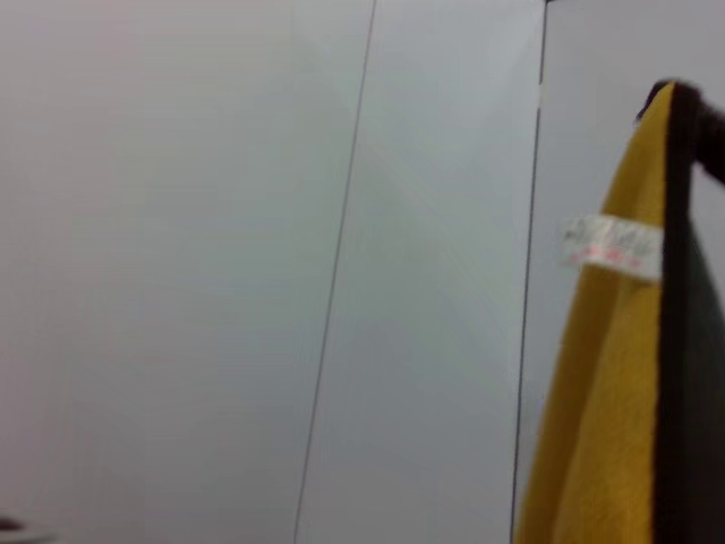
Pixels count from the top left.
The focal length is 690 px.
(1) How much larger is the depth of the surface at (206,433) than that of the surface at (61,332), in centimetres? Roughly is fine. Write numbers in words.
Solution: Eight centimetres
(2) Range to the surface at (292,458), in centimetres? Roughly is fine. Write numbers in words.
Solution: Sixty-two centimetres
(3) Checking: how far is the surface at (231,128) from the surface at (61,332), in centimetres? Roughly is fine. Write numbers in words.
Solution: Twenty-three centimetres
